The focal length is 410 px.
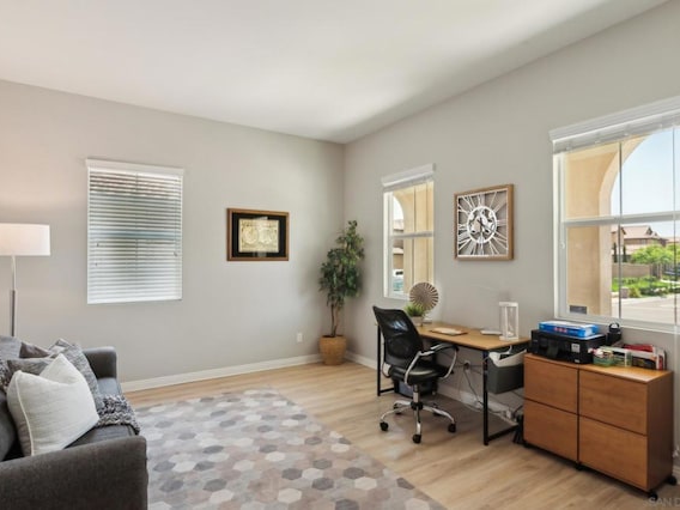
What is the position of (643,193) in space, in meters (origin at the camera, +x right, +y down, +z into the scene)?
(1.96, -0.40, 2.57)

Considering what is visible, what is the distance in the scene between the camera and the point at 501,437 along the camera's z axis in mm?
2974

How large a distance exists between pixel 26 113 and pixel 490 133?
13.4ft

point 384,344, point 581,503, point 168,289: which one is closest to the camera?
point 581,503

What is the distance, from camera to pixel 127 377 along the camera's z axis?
13.6 ft

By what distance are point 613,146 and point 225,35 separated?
2.78m

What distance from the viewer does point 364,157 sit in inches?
203

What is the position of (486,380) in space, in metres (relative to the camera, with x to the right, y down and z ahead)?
(1.04, 0.89, 2.88)

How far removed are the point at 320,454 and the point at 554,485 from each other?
4.69 ft

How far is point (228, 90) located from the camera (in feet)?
12.5

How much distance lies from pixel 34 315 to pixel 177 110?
2.37 meters

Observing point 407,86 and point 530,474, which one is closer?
point 530,474

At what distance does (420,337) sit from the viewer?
10.7ft

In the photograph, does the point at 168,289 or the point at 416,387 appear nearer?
the point at 416,387

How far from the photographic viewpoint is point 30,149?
12.4ft

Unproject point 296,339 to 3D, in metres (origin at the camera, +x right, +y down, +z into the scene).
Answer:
(-0.54, 1.05, 5.15)

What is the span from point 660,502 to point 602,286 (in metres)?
1.29

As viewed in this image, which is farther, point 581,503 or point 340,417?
point 340,417

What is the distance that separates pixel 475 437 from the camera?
2.98 metres

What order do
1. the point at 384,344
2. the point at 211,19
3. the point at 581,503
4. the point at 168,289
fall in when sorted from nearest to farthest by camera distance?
the point at 581,503 → the point at 211,19 → the point at 384,344 → the point at 168,289

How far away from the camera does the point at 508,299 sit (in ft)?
10.9

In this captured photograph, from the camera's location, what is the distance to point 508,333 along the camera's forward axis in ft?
10.2

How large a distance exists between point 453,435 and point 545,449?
634 millimetres
